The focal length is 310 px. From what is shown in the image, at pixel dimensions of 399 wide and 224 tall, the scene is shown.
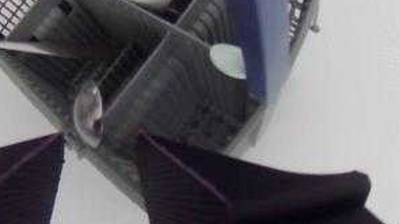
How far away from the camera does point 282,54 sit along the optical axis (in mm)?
108

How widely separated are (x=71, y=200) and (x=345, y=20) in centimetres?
29.6

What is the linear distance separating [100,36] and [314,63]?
185 mm

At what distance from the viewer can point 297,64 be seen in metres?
0.257

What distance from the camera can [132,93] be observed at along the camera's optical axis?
157 mm

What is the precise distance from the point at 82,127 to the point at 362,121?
0.221 m

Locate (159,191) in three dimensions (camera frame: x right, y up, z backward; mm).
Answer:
(-10, -22, -82)

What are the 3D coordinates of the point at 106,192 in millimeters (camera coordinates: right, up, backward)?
(-75, -70, -250)

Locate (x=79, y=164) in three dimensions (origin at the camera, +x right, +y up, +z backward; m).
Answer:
(-0.104, -0.050, -0.259)

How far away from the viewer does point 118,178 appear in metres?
0.134

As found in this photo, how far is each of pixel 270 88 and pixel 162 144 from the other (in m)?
0.056

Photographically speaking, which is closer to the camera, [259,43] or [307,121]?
[259,43]

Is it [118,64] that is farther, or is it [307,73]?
[307,73]

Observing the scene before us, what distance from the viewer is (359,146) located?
0.232 metres

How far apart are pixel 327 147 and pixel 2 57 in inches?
9.78

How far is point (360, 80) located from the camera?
245 mm

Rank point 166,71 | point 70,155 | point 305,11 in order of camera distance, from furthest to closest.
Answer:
point 70,155 > point 166,71 > point 305,11

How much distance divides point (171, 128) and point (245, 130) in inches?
3.72

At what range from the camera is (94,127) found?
116mm

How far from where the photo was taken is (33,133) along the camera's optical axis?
27.4 centimetres

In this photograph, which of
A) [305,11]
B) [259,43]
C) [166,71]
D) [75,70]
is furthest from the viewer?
[75,70]

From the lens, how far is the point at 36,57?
0.200 m

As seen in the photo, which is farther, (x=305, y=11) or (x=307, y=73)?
(x=307, y=73)
